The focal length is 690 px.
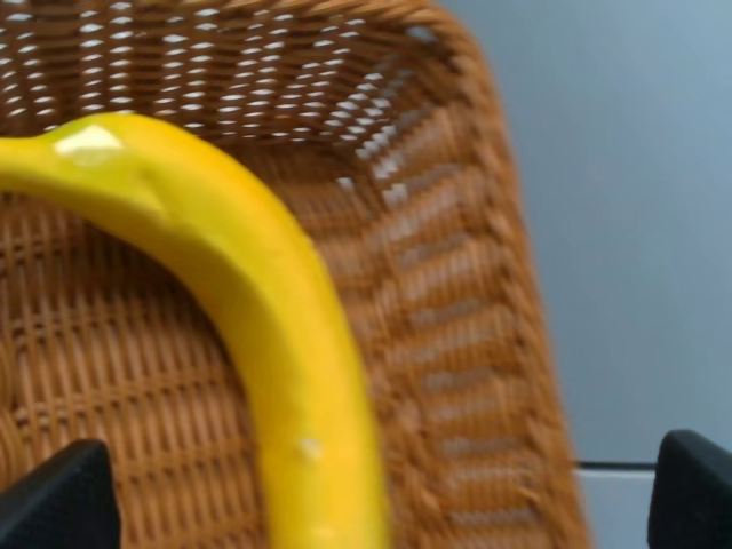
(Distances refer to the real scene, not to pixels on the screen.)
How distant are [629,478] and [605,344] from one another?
0.214ft

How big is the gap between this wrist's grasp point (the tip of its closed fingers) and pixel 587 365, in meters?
0.248

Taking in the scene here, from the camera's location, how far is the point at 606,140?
1.203ft

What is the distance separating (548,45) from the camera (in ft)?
1.198

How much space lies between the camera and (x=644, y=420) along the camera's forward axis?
1.146ft

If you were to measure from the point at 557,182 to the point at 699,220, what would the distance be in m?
0.083

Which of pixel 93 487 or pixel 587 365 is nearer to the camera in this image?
pixel 93 487

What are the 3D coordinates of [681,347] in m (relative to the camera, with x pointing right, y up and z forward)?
(0.167, -0.036, 0.367)

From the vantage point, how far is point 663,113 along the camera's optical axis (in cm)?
36.9

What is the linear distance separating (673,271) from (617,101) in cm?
9.5

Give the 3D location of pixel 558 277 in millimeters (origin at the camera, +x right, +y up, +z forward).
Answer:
(98, 1, 348)

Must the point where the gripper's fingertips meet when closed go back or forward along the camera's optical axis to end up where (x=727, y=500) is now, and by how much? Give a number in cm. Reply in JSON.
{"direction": "back", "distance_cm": 2.3}

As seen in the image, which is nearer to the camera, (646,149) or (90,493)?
(90,493)

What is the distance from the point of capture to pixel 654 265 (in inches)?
14.46

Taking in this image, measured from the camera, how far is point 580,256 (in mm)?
356

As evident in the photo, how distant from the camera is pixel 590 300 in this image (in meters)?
0.353

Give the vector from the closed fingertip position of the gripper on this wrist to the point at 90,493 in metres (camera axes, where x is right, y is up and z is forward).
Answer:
(-0.046, -0.002, -0.013)

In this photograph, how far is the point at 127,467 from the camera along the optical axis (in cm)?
21.6

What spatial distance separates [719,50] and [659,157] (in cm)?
6.3

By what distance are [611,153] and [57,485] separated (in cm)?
33.1

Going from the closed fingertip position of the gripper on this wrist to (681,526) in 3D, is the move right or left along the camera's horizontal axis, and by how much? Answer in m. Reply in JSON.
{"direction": "right", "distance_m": 0.046}

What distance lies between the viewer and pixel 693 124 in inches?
14.55

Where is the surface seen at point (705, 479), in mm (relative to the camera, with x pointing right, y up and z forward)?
(50, -29, 101)

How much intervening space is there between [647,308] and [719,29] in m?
0.151

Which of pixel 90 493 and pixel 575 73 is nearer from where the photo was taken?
pixel 90 493
